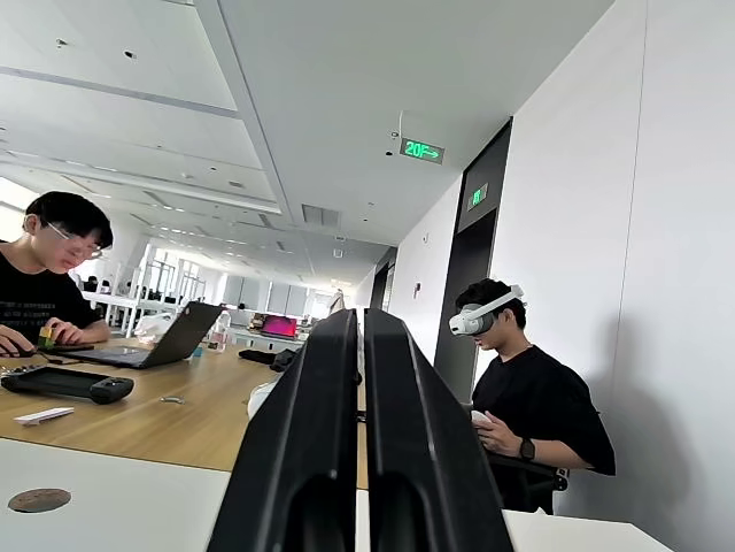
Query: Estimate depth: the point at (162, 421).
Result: It's about 0.62m away.
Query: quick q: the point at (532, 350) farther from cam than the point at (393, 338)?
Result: yes
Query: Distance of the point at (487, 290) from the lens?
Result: 1.21m from the camera.
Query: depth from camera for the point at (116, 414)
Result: It's roughly 0.62m from the lens.
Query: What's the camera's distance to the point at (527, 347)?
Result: 1.18m or so.
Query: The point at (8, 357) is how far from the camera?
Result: The camera is 0.86m from the point at (8, 357).
